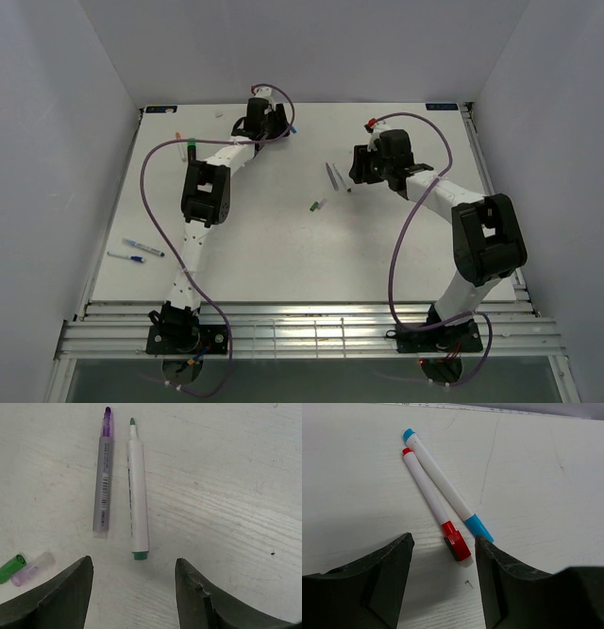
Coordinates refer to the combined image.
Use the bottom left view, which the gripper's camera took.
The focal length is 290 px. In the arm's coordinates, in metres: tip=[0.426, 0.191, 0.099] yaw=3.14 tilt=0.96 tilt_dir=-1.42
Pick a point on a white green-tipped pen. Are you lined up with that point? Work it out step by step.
White green-tipped pen: pixel (138, 492)
Going straight down, the gripper lands at: (159, 560)
Offset right in the image ≈ -0.016 m
Offset up in the image ≈ 0.053 m
Image right, in the arm's axes = (cos(yaw), sin(yaw)) = (cos(3.14), sin(3.14)) = (-1.000, 0.002)
Image up, in the arm's axes = (-sin(yaw), cos(yaw)) = (-0.002, -1.000)
Move = offset right × image right + offset up × image up = -0.016 × (-1.000, 0.002) + 0.053 × (-0.002, -1.000) = (0.016, -0.053) m
Target = tip + move = (0.426, 0.191) + (0.016, -0.053) = (0.442, 0.138) m
Distance to move = √(0.016² + (-0.053)²) = 0.055 m
Lined up (within 0.02 m)? 0.055 ≥ 0.02, so no
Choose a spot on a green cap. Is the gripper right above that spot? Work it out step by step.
Green cap: pixel (7, 569)
Going straight down, the gripper lands at: (159, 560)
Offset right in the image ≈ -0.130 m
Offset up in the image ≈ -0.010 m
Image right, in the arm's axes = (cos(yaw), sin(yaw)) = (cos(3.14), sin(3.14)) = (-1.000, 0.002)
Image up, in the arm's axes = (-sin(yaw), cos(yaw)) = (-0.002, -1.000)
Move = offset right × image right + offset up × image up = -0.130 × (-1.000, 0.002) + (-0.010) × (-0.002, -1.000) = (0.130, 0.010) m
Target = tip + move = (0.426, 0.191) + (0.130, 0.010) = (0.556, 0.201) m
Distance to move = √(0.130² + 0.010²) = 0.130 m
Lined up (within 0.02 m)? 0.130 ≥ 0.02, so no
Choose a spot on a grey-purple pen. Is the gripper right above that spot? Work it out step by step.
Grey-purple pen: pixel (103, 489)
Going straight down, the gripper lands at: (159, 560)
Offset right in the image ≈ -0.043 m
Offset up in the image ≈ 0.056 m
Image right, in the arm's axes = (cos(yaw), sin(yaw)) = (cos(3.14), sin(3.14)) = (-1.000, 0.002)
Image up, in the arm's axes = (-sin(yaw), cos(yaw)) = (-0.002, -1.000)
Move = offset right × image right + offset up × image up = -0.043 × (-1.000, 0.002) + 0.056 × (-0.002, -1.000) = (0.043, -0.056) m
Target = tip + move = (0.426, 0.191) + (0.043, -0.056) = (0.469, 0.135) m
Distance to move = √(0.043² + (-0.056)²) = 0.071 m
Lined up (within 0.02 m)? 0.071 ≥ 0.02, so no
